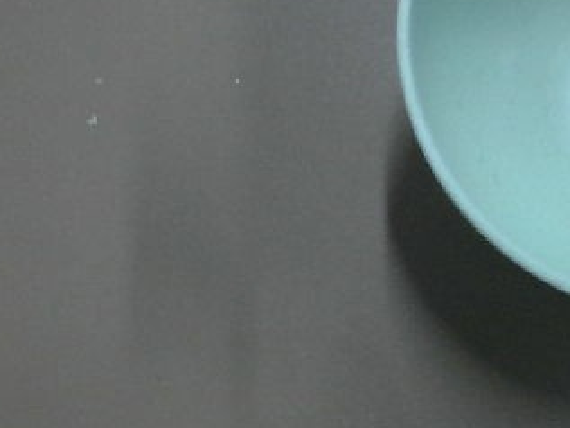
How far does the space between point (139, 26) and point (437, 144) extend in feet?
0.397

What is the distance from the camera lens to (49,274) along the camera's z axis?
0.869ft

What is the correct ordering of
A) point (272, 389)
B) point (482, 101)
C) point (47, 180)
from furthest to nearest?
point (47, 180) > point (272, 389) > point (482, 101)

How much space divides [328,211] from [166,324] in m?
0.059

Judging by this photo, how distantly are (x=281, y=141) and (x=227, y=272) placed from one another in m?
0.043

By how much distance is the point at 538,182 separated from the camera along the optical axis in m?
0.226

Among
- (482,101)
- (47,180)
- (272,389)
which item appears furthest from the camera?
(47,180)

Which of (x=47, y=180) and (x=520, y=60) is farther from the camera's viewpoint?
(x=47, y=180)

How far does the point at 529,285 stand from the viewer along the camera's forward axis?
0.235 m

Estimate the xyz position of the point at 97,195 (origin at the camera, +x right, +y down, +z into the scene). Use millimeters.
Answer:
(-57, -6, 265)

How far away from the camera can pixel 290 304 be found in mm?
248

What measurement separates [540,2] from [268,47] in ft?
0.274

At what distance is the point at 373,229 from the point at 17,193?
11.3 centimetres

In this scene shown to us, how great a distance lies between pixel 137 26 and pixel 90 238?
69 millimetres

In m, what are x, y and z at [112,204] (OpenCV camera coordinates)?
(-0.053, -0.003, 0.264)

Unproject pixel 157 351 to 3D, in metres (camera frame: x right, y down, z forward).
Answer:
(-0.038, 0.041, 0.254)

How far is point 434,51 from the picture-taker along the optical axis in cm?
20.7

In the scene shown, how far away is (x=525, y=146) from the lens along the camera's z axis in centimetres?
23.0

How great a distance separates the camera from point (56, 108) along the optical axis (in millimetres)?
272

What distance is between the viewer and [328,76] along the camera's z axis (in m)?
0.256

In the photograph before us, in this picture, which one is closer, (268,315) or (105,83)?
(268,315)

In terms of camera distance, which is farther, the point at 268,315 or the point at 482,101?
the point at 268,315

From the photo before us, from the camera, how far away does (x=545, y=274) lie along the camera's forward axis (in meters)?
0.180
